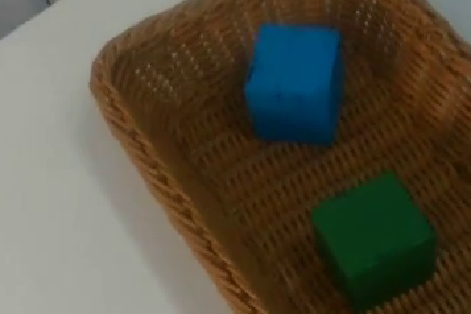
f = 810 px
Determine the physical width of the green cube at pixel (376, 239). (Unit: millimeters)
Approximately 55 millimeters.

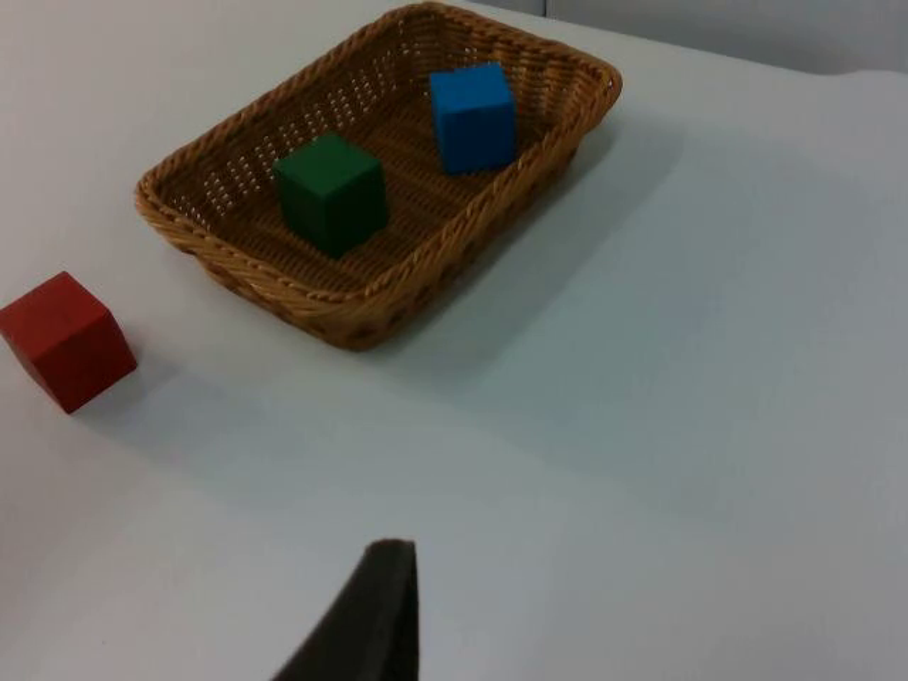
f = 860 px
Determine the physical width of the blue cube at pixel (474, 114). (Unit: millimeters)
Approximately 54 millimeters.

